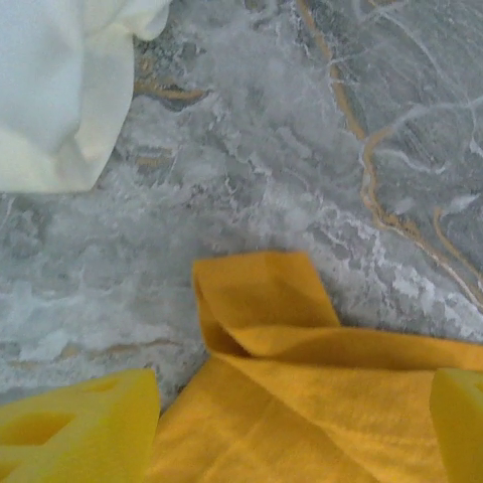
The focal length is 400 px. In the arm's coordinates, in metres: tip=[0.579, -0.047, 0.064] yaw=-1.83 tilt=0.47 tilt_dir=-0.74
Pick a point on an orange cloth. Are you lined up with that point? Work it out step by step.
Orange cloth: pixel (300, 397)
Going straight down, the gripper lands at: (276, 359)
Gap right in the picture ≈ 0.007 m
Gap up in the picture ≈ -0.013 m
Picture right, in the arm's axes = (cos(yaw), sin(yaw)) = (cos(-1.83), sin(-1.83)) = (-0.256, -0.967)
Picture up, in the arm's axes = (-sin(yaw), cos(yaw)) = (0.967, -0.256)
Move = gap right × picture right + gap up × picture up = 0.007 × (-0.256, -0.967) + (-0.013) × (0.967, -0.256) = (-0.014, -0.003) m
Target = tip + move = (0.579, -0.047) + (-0.014, -0.003) = (0.565, -0.050) m
Distance to move = √((-0.014)² + (-0.003)²) = 0.014 m
Lined up (within 0.02 m)? 0.014 < 0.02, so yes
